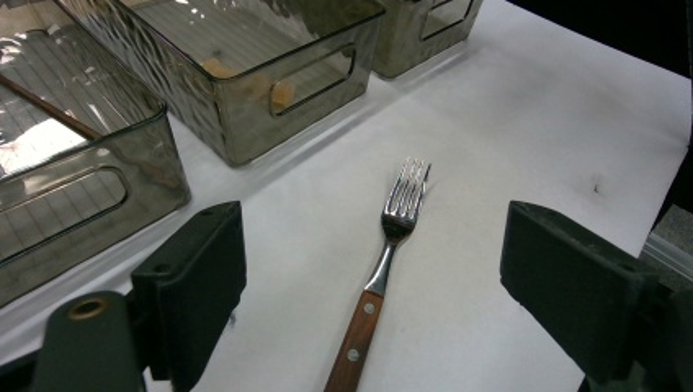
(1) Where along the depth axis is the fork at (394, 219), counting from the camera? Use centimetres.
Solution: 24 centimetres.
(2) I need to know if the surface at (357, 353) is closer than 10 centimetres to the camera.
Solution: Nope.
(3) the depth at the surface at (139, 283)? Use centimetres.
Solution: 6 centimetres.
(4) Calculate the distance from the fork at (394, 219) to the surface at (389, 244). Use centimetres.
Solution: 2 centimetres.
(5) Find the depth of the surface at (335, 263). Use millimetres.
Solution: 222 millimetres.
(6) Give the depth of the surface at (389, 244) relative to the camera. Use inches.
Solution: 9 inches.
